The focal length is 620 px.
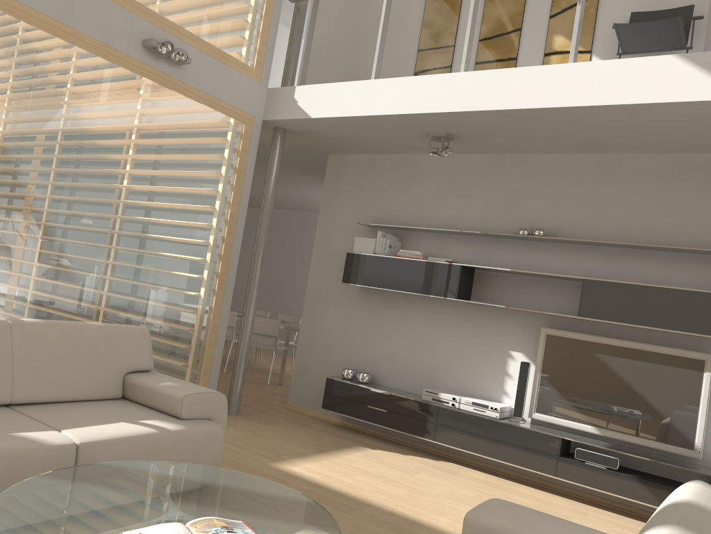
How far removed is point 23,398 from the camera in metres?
3.11

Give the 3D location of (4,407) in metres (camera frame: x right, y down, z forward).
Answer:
(-1.73, 0.69, 3.04)

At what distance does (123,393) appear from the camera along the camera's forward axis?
11.9 feet

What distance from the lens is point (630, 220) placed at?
4801 millimetres

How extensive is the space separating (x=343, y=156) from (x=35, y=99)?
3157 millimetres

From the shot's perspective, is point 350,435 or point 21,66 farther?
point 350,435

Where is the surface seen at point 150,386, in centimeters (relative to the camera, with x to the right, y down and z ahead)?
(-117, 68, 351)

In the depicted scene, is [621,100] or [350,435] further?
[350,435]

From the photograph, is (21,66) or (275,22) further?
(275,22)

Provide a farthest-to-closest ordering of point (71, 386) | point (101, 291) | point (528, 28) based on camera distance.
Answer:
point (528, 28), point (101, 291), point (71, 386)

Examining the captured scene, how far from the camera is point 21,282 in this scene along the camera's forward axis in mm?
3984

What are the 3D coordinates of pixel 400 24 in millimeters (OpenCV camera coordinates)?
(456, -2463, 6268)

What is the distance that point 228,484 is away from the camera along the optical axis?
8.53 feet

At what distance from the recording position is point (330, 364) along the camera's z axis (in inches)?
244

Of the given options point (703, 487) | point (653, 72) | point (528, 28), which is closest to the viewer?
point (703, 487)

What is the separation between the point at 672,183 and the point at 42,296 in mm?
4602

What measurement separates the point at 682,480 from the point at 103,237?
4492mm

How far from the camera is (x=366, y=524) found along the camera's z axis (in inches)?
135

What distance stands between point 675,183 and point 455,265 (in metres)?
1.79

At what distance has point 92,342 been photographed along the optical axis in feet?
11.5

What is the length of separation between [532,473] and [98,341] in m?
3.46

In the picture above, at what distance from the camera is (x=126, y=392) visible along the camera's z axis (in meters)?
3.61

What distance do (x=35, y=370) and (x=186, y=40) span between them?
2.87 metres
